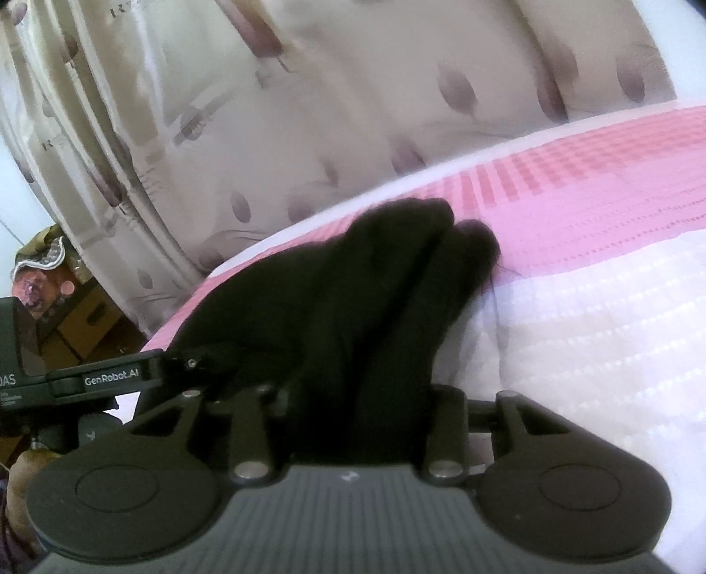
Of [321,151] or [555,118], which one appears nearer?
[555,118]

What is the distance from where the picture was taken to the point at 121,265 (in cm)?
88.8

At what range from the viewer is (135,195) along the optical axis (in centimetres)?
63.0

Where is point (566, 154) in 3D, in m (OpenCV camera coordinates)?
(0.255, -0.168, 0.305)

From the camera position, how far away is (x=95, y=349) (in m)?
0.815

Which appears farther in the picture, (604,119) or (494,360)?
(604,119)

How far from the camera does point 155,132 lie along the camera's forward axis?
1.877 ft

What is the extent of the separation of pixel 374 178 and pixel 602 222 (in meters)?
0.430

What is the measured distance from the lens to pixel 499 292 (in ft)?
0.623

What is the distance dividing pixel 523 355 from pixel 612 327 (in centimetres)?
5.0

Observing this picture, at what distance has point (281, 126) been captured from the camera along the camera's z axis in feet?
1.790

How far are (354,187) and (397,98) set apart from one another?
0.595 feet

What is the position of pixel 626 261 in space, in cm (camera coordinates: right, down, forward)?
(16.4, -2.0, 14.5)

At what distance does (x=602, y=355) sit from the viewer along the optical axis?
11.9cm

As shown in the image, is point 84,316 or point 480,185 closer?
point 480,185

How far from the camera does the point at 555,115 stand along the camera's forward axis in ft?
1.281

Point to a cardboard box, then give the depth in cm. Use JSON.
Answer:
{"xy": [84, 322], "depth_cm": 79.9}

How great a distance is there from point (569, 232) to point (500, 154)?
27.2cm
